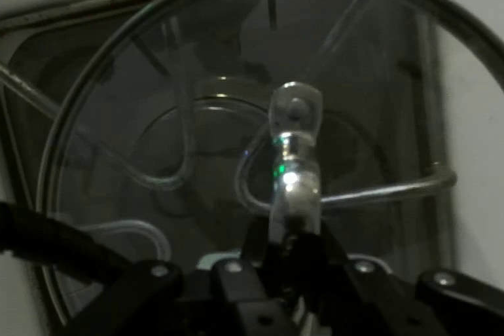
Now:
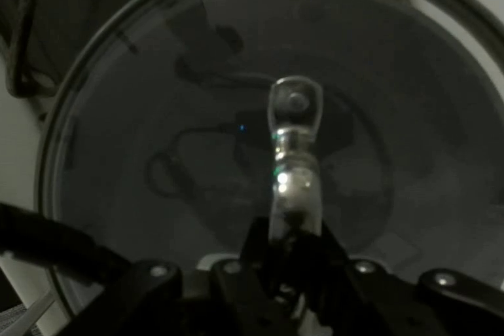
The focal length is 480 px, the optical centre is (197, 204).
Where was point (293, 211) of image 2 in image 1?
moved
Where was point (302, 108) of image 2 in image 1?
moved
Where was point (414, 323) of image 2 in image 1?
on the gripper
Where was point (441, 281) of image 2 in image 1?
on the gripper
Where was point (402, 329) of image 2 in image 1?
on the gripper
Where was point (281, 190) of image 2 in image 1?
moved
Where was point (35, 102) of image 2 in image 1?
out of view
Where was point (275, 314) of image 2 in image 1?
on the gripper
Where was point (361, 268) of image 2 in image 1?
on the gripper
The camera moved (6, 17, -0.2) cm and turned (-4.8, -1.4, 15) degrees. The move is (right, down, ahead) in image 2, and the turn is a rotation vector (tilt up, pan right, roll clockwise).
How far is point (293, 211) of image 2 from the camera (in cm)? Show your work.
In image 1: it moved, so can't triangulate
Depth: about 15.0 cm
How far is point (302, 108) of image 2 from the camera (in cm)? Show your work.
In image 1: it moved, so can't triangulate
Depth: about 16.8 cm
